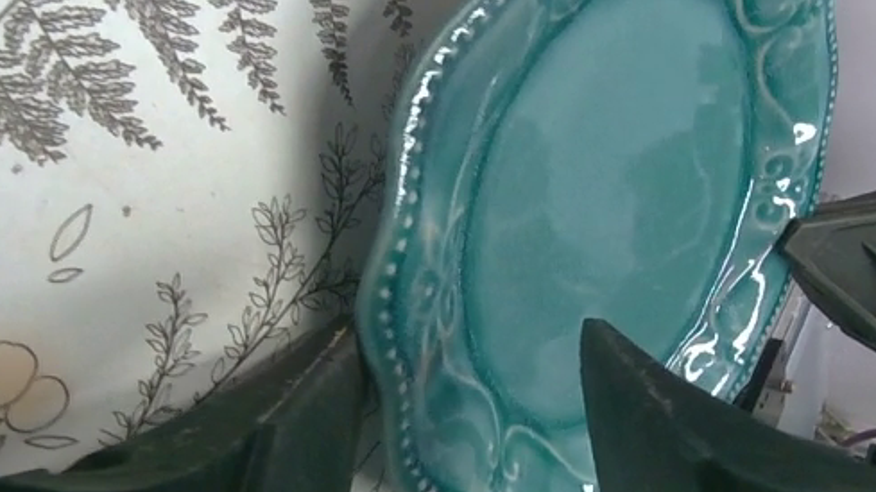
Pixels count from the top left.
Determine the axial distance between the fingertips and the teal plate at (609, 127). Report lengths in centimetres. 7.1 cm.
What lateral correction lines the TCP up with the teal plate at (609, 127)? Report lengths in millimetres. About 38 mm right, I think.
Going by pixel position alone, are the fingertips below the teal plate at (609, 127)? Yes.
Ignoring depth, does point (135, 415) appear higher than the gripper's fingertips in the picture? No.
